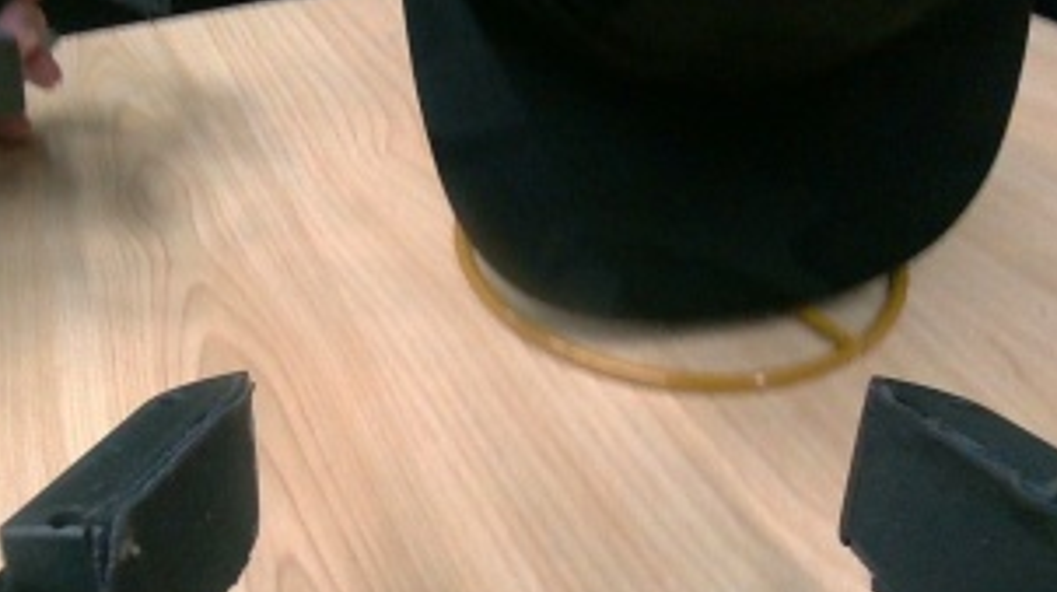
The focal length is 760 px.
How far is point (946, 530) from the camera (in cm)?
7.8
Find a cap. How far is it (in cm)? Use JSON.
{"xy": [715, 138], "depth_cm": 20.9}
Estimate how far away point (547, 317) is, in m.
0.25
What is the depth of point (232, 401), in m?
0.09
